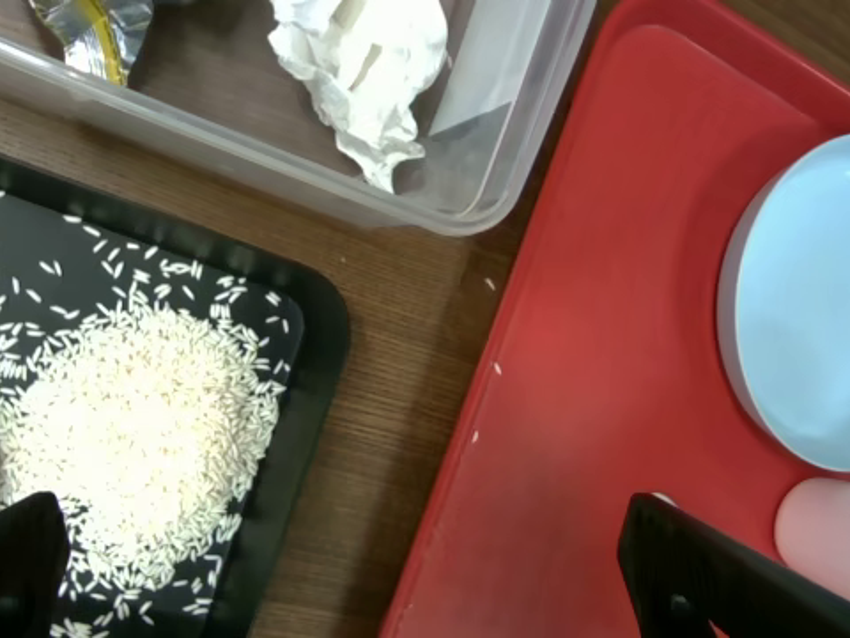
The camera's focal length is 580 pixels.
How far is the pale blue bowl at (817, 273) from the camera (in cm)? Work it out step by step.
True size ~ 17.2 cm
Opposite edges: (815, 149), (815, 465)
Apparent size = 465 - 149 = 316 px
Depth = focal length * true size / apparent size = 580 * 17.2 / 316 = 31.6 cm
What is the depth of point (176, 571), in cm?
24.4
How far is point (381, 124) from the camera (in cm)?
22.9
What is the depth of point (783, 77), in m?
0.30
